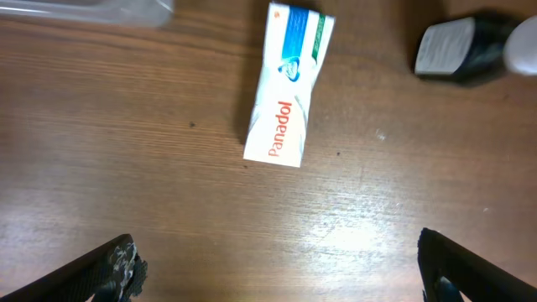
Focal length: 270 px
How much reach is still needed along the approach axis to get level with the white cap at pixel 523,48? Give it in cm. Around 8.1 cm.
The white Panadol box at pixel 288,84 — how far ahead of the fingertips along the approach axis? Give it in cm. Around 13.7 cm.
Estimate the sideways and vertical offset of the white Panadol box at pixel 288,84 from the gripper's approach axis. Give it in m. Right by 0.016 m, up by 0.031 m.
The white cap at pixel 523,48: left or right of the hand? Right.
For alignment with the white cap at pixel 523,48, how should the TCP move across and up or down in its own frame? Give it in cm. Right by 13.5 cm, up by 6.1 cm.
